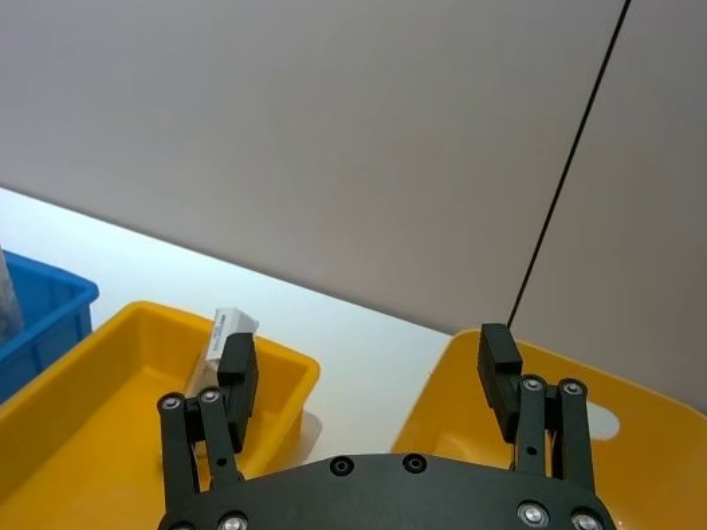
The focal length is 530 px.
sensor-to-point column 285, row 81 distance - 54 cm
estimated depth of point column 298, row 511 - 11 cm
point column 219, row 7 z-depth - 52 cm
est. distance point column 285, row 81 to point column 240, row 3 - 8 cm
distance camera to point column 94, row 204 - 70 cm
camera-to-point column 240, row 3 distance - 51 cm
